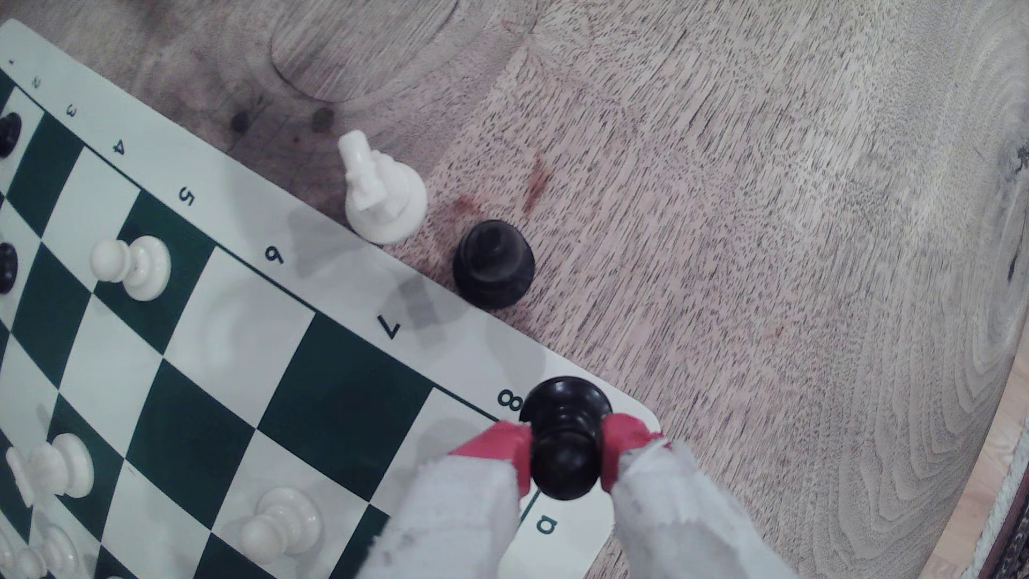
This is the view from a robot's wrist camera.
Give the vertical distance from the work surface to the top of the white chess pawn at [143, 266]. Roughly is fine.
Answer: Its top is 3 centimetres up.
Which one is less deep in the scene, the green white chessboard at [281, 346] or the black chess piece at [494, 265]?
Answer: Should be the black chess piece.
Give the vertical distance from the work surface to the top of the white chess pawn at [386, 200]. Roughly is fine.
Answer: Its top is 4 centimetres up.
